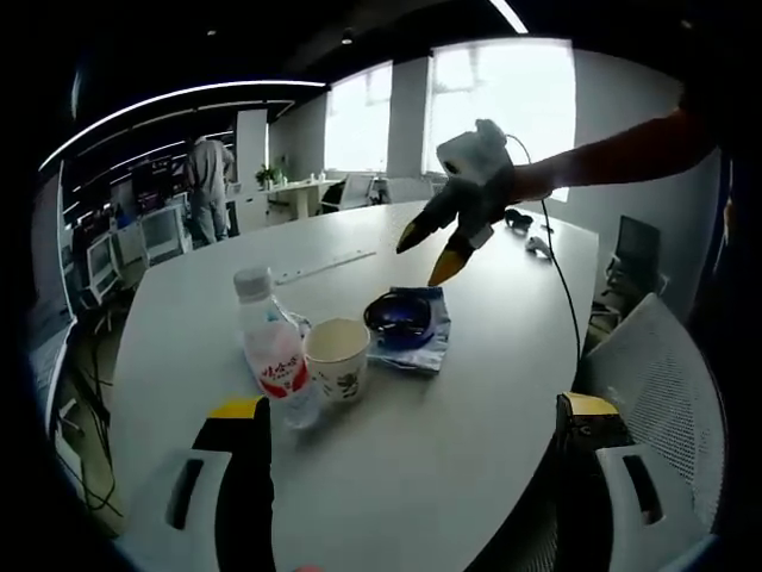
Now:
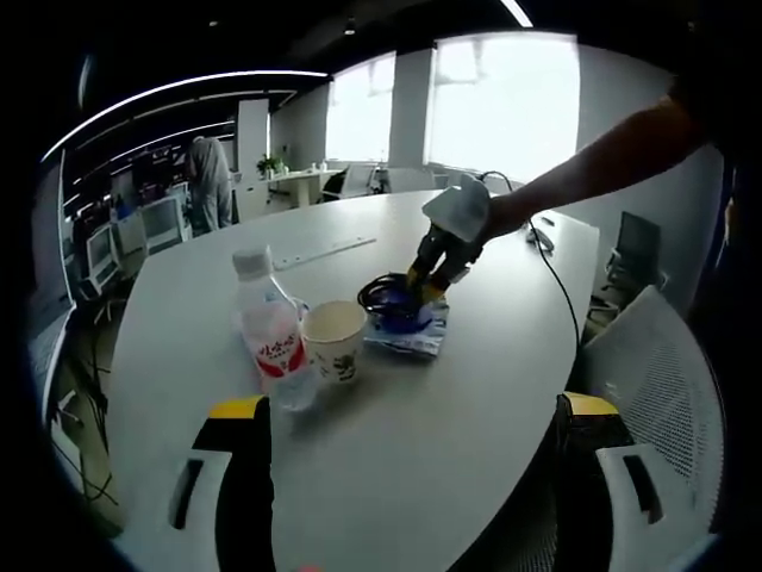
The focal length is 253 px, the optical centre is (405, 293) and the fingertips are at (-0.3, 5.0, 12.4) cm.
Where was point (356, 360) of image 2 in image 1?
[359, 378]
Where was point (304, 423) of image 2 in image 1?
[308, 439]
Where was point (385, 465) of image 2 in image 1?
[389, 480]
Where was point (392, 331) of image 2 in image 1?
[394, 348]
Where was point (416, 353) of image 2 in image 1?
[419, 369]
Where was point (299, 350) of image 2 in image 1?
[302, 370]
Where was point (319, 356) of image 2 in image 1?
[322, 375]
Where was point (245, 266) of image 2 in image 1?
[247, 289]
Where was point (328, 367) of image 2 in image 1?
[331, 385]
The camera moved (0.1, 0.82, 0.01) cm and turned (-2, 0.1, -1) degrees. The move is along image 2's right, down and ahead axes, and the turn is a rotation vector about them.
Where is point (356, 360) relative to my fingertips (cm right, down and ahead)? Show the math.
Same point in image 1: (359, 378)
Lens distortion: small
Corrected for the turn = (359, 378) rotated by (2, -0.1, 1) degrees = (358, 368)
Parallax in y = 368 - 360 = 8 px, too small to triangulate
Estimated depth ~ 26.3 cm
Right of the camera ~ -5.3 cm
Down from the camera ~ 7.3 cm
From the fingertips = (right, down, depth) - fingertips = (-5.3, 7.3, 26.3) - (-0.3, 5.0, 12.4) = (-5.0, 2.3, 13.9) cm
If I closed now, would that point be between the fingertips? no
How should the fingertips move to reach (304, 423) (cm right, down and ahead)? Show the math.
Same point in image 1: (308, 439)
Lens distortion: too large to triangulate
Estimated depth ~ 22.4 cm
Right of the camera ~ -10.6 cm
Down from the camera ~ 13.7 cm
From the fingertips = (right, down, depth) - fingertips = (-10.6, 13.7, 22.4) - (-0.3, 5.0, 12.4) = (-10.3, 8.7, 10.0) cm
If I closed now, would that point be between the fingertips? no
